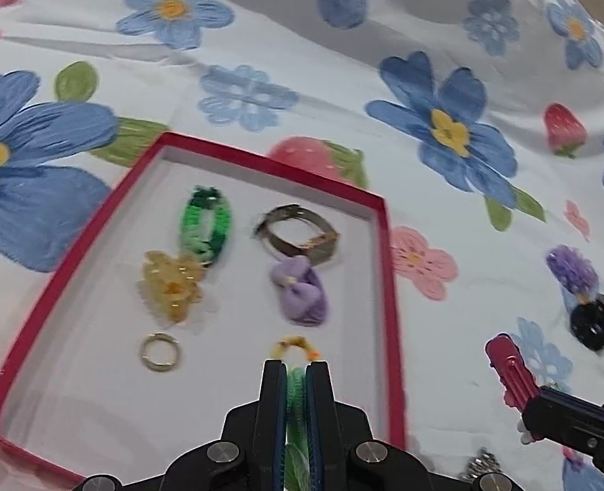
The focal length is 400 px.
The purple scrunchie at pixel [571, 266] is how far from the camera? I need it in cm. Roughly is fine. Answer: 45
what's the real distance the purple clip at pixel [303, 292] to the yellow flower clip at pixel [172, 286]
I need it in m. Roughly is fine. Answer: 0.09
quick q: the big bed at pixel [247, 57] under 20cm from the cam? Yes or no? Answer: no
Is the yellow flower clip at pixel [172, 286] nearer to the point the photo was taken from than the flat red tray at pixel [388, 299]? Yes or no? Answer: yes
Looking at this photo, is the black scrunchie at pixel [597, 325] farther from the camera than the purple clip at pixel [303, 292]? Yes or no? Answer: yes
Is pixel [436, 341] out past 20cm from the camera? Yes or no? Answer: yes
